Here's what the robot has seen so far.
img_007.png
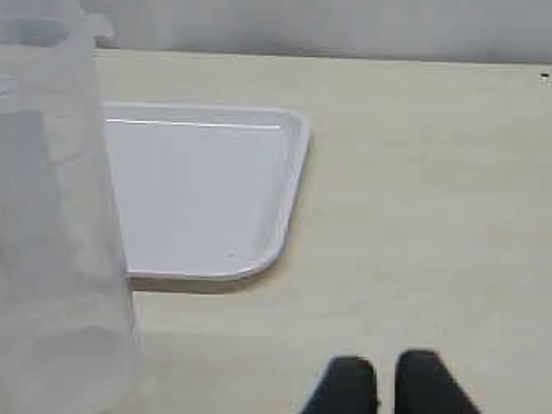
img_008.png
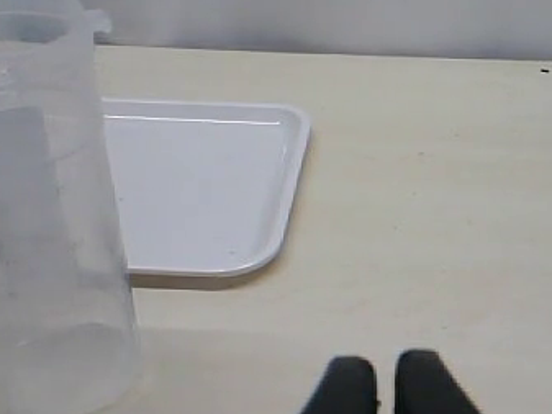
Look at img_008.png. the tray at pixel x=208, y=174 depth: 53.4 cm
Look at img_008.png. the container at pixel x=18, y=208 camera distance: 30.1 cm
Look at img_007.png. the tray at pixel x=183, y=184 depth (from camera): 52.9 cm
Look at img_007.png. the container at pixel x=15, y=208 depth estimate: 30.2 cm
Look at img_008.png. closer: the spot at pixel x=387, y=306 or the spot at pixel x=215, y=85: the spot at pixel x=387, y=306
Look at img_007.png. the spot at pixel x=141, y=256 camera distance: 46.7 cm
